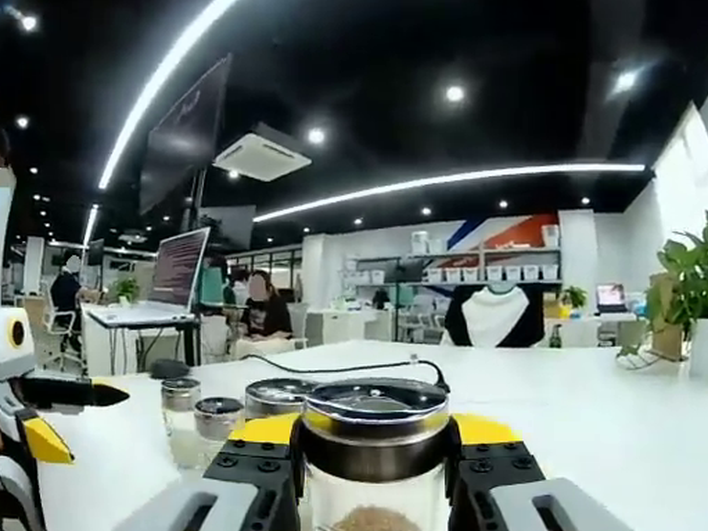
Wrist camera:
[request] I'd like to know which is nearer the camera: the spot at (352, 126) or the spot at (179, 291).
A. the spot at (179, 291)
B. the spot at (352, 126)
[reply] A
[request] From where this photo was taken, how far away is the spot at (233, 183)?
A. 7 ft
B. 10 ft
C. 14 ft
[reply] C
[request] How far off is the spot at (229, 97) from whoever took this picture?
A. 5 ft
B. 8 ft
[reply] B
[request] Find which of the spot at (385, 40) and the spot at (434, 176) lies farther from the camera.
A. the spot at (434, 176)
B. the spot at (385, 40)
[reply] A
[request] If you measured straight from the spot at (435, 178) to the spot at (352, 126) with a ruler, what would you get?
A. 9 ft
B. 4 ft
C. 1 ft
D. 2 ft
[reply] B
[request] From the spot at (229, 97), how far is the spot at (385, 40)?
A. 3 ft
B. 2 ft
C. 5 ft
[reply] C
[request] Let me know the depth of the spot at (435, 178).
A. 7 ft
B. 20 ft
C. 34 ft
D. 12 ft
[reply] D
